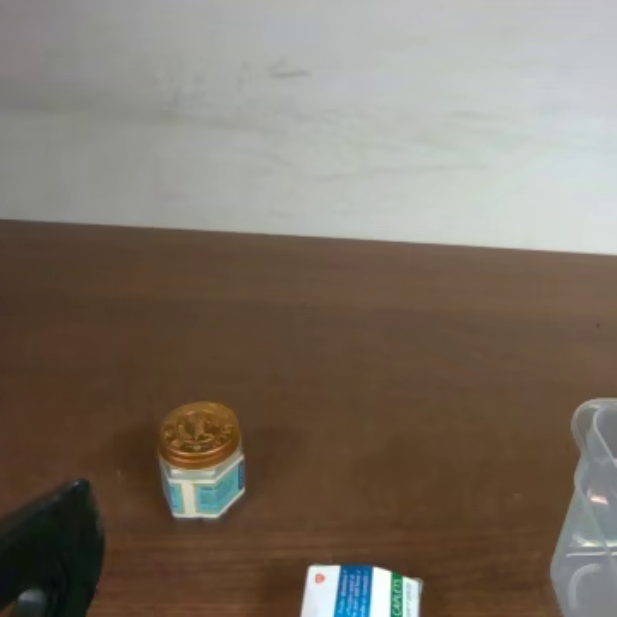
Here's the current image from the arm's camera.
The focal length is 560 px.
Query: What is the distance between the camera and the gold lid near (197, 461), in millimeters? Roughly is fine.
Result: 266 mm
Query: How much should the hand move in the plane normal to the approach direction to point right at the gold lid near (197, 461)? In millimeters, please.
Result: 85 mm to the left, 110 mm down
